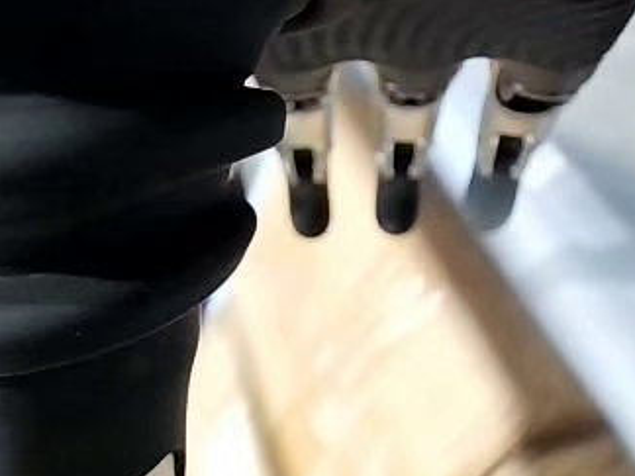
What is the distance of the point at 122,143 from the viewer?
0.05 m

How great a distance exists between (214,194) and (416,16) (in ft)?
0.14

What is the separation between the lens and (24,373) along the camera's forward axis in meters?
0.06

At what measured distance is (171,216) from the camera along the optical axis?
2.53 inches

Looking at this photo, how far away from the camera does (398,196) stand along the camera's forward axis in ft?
0.57

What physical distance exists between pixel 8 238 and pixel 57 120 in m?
0.01

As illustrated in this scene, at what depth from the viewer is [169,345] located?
71 millimetres

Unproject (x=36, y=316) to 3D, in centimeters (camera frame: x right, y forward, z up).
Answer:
(-2.6, 5.7, -0.8)

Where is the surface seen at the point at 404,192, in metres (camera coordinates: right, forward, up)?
(0.026, 0.172, 0.013)

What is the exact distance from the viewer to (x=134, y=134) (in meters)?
0.05

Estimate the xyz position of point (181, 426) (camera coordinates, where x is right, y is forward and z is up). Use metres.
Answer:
(-0.019, 0.081, -0.026)

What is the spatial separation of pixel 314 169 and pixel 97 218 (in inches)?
4.23

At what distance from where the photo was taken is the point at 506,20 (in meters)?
0.09

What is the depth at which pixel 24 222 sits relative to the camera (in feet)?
0.17

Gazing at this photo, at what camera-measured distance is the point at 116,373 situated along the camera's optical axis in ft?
0.22
